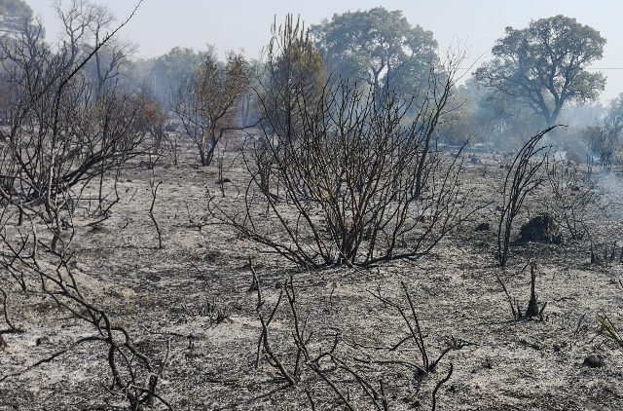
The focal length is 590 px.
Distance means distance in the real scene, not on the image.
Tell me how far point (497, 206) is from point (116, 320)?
327 inches

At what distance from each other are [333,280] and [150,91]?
3687cm

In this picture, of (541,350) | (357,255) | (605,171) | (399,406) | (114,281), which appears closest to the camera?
(399,406)

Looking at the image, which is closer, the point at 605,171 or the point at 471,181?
the point at 471,181

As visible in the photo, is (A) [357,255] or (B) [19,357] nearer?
(B) [19,357]

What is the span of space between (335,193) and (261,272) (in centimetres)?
123

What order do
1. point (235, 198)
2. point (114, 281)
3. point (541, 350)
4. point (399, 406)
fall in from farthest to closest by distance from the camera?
point (235, 198) > point (114, 281) > point (541, 350) > point (399, 406)

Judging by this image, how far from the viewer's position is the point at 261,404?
10.8 feet

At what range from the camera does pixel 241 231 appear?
7574 mm

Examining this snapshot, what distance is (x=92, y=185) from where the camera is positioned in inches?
501

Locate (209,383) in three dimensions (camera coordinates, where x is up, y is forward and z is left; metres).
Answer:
(-1.07, 3.54, 0.61)

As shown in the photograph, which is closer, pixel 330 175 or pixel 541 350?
pixel 541 350

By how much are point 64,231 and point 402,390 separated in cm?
592

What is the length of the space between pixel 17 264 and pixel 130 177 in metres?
9.89

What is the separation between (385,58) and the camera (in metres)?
50.5

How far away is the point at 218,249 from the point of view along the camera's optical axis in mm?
7598

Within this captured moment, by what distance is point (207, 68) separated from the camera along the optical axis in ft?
60.2

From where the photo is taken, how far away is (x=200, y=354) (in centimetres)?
397

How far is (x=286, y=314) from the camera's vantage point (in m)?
5.02

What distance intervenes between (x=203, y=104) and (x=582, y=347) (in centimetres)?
1625

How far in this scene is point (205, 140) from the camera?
20484 millimetres

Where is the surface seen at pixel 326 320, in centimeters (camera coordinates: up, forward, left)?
(-96, 487, -13)

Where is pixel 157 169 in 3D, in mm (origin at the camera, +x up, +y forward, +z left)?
(1021, 16844, 4432)
